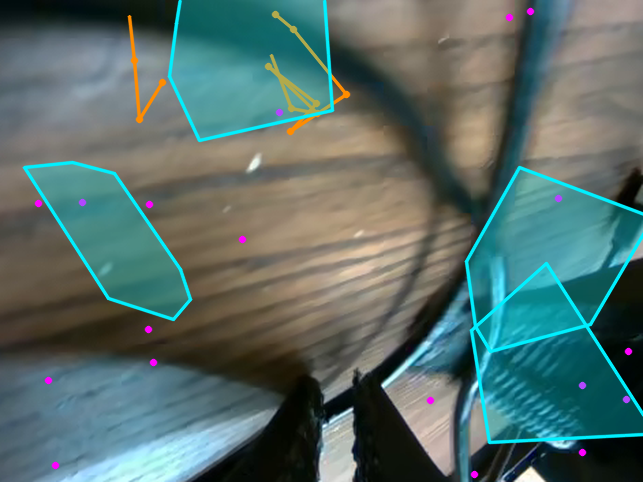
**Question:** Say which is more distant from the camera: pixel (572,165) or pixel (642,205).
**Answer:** Pixel (642,205).

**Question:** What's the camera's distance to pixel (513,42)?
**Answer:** 64 mm.

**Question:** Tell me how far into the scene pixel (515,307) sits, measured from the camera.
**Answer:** 107 mm.

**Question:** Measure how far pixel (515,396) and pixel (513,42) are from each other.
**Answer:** 98 mm.

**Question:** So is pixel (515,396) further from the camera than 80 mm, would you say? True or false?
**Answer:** True.

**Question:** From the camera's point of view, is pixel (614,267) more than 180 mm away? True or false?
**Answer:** False.

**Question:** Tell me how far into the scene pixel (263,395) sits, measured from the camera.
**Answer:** 88 mm.

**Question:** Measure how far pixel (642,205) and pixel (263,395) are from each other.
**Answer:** 148 mm.

